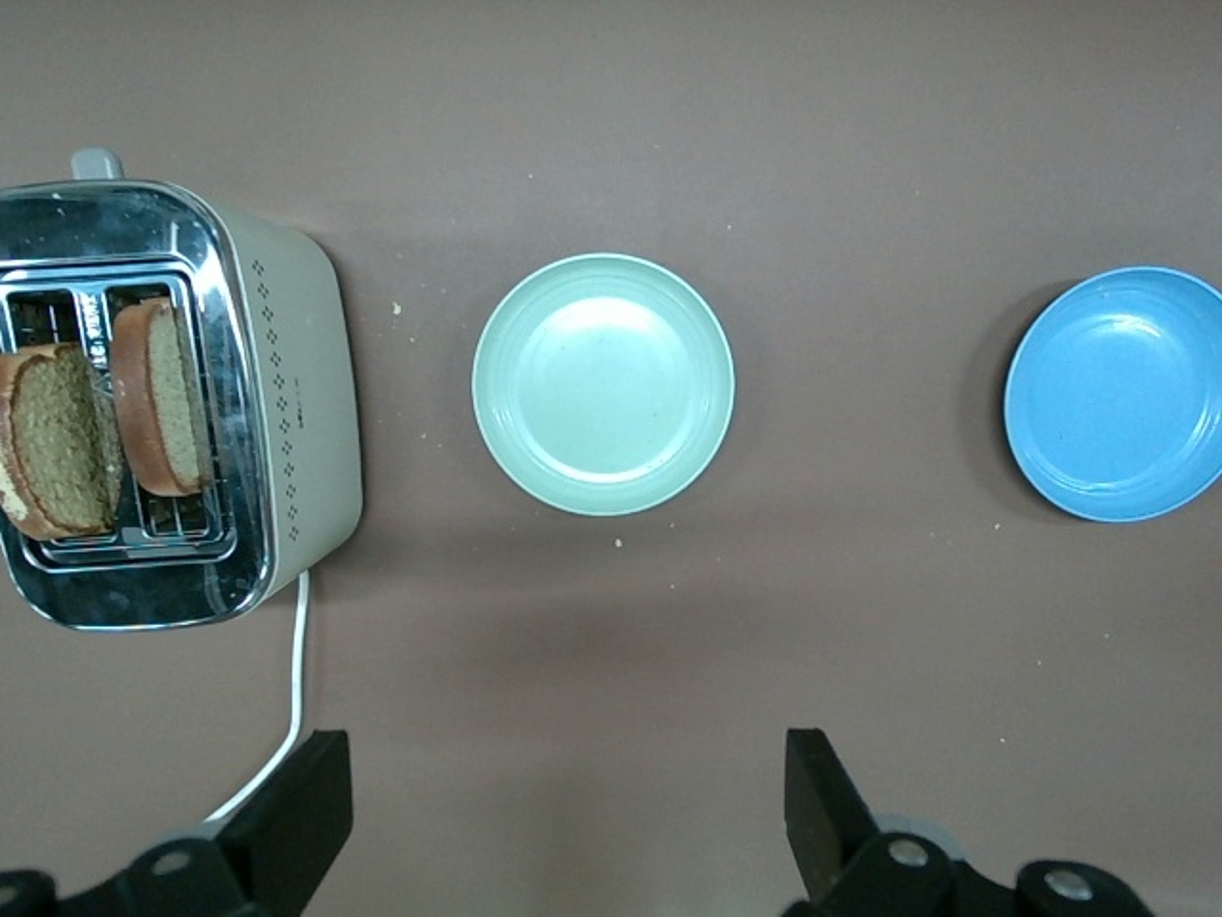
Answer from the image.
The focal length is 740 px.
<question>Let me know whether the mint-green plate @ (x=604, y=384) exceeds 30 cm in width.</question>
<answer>No</answer>
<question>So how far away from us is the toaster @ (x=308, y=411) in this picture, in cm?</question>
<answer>About 48 cm</answer>
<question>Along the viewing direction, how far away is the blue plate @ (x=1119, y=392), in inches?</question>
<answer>About 23 in</answer>
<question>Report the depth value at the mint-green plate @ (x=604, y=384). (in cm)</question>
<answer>About 58 cm</answer>
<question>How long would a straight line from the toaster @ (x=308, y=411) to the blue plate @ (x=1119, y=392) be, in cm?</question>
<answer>About 61 cm</answer>
